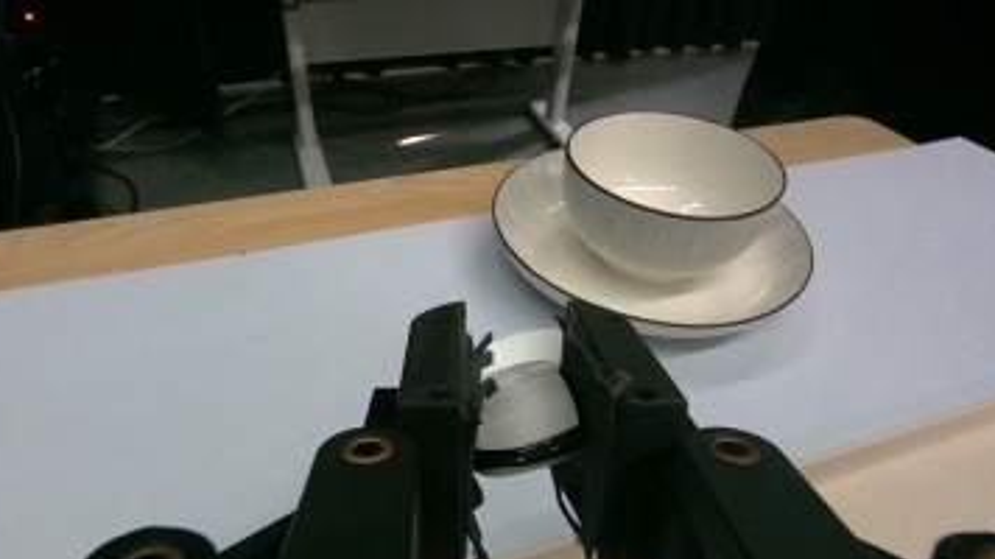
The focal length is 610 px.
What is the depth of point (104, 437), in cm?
26.5
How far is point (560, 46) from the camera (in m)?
1.717
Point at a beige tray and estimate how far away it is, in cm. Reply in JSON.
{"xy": [948, 476], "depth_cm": 26.6}
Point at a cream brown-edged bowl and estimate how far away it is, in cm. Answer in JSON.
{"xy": [674, 185], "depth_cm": 36.6}
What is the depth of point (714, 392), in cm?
30.0
